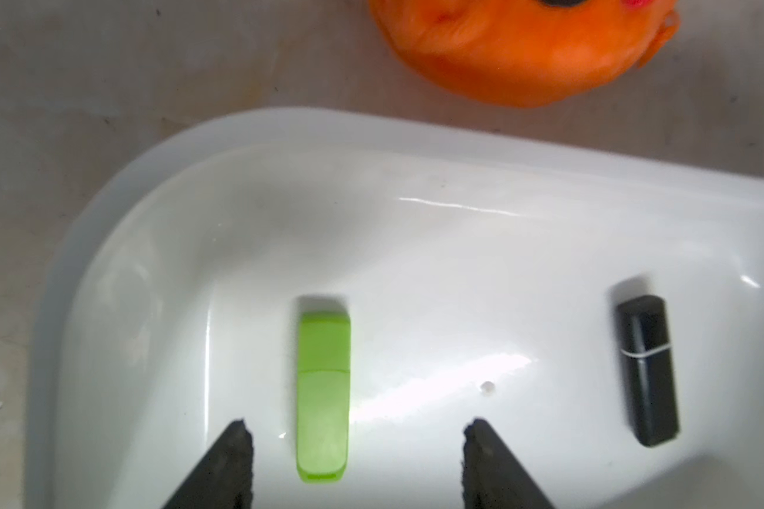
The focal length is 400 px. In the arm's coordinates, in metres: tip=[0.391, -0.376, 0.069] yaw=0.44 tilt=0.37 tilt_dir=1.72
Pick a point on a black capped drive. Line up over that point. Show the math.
Black capped drive: at (647, 370)
Spot straight below the gripper: (358, 346)
Offset right in the picture: about 0.107 m
Offset up in the picture: about -0.010 m
Picture right, in the arm's axes = (cos(yaw), sin(yaw)) = (cos(0.44), sin(0.44)) = (0.905, 0.426)
Picture up, in the arm's axes = (-sin(yaw), cos(yaw)) = (-0.426, 0.905)
Move = offset right * picture right + offset up * picture up = 0.107 * (0.905, 0.426) + (-0.010) * (-0.426, 0.905) = (0.101, 0.037) m
Goal = tip + move = (0.391, -0.376) + (0.101, 0.037) = (0.492, -0.339) m
Length of the move = sqrt(0.101^2 + 0.037^2) = 0.108 m
Lined up to begin with (within 0.02 m)? 0.108 >= 0.02, so no
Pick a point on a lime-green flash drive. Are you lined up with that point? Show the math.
Lime-green flash drive: at (322, 388)
Spot straight below the gripper: (358, 346)
Offset right in the picture: about -0.013 m
Offset up in the picture: about -0.009 m
Picture right, in the arm's axes = (cos(yaw), sin(yaw)) = (cos(0.44), sin(0.44)) = (0.905, 0.426)
Picture up, in the arm's axes = (-sin(yaw), cos(yaw)) = (-0.426, 0.905)
Move = offset right * picture right + offset up * picture up = -0.013 * (0.905, 0.426) + (-0.009) * (-0.426, 0.905) = (-0.008, -0.014) m
Goal = tip + move = (0.391, -0.376) + (-0.008, -0.014) = (0.383, -0.390) m
Length of the move = sqrt((-0.008)^2 + (-0.014)^2) = 0.016 m
Lined up (within 0.02 m)? 0.016 < 0.02, so yes
